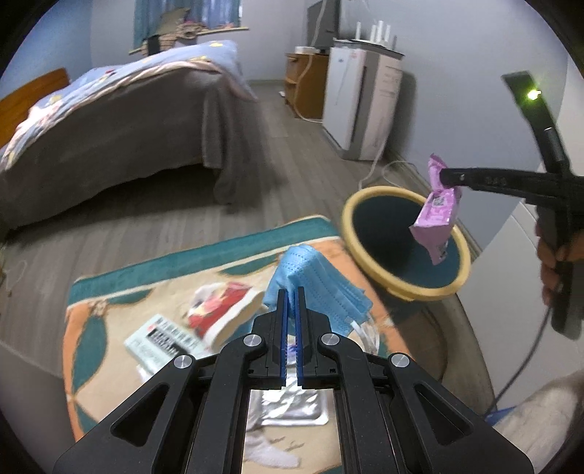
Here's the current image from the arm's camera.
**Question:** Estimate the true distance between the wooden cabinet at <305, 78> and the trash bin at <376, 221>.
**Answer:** About 1.278 m, straight-line.

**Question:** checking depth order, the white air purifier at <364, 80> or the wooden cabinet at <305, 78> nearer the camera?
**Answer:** Should be the white air purifier.

